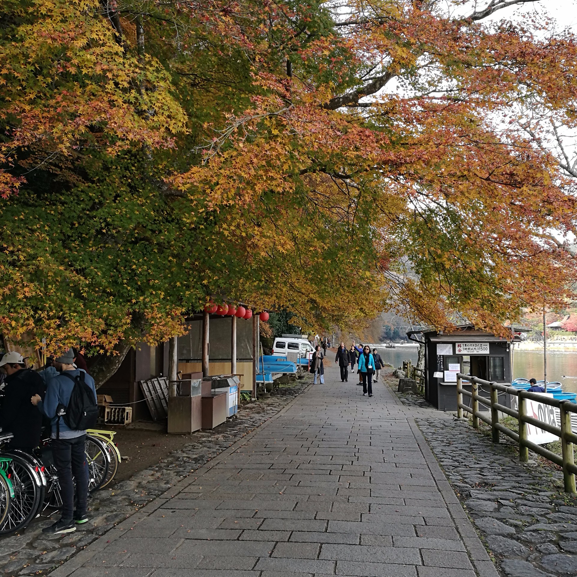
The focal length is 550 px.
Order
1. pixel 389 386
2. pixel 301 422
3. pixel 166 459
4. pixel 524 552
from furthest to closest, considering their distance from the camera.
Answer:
pixel 389 386
pixel 301 422
pixel 166 459
pixel 524 552

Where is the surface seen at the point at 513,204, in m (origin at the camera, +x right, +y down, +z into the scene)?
(3.68, -1.37, 8.95)

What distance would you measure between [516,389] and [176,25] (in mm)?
7886

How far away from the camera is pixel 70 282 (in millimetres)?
7197

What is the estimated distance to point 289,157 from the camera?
8.68m

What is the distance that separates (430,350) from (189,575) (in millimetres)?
14075

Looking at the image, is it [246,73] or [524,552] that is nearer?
[524,552]

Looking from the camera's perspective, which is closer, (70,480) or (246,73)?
(70,480)

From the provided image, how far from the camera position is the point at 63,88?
291 inches

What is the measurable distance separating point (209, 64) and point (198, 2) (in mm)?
1264

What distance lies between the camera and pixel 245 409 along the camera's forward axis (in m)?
15.8

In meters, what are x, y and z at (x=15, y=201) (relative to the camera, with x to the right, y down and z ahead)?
(-4.00, -1.28, 8.08)

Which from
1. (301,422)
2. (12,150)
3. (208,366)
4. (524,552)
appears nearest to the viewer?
(524,552)

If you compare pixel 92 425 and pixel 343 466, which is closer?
pixel 92 425

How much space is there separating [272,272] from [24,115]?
17.7ft

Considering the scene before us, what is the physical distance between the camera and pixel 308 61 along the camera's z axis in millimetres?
8994

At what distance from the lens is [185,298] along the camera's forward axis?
830 centimetres

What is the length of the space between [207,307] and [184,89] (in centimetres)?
387

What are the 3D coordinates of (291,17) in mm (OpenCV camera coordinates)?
(54, -4434, 8945)

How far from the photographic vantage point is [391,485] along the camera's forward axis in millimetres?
6933

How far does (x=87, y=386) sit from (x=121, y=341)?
162 inches

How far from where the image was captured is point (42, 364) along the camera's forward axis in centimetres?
904

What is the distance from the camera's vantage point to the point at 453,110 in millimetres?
9401
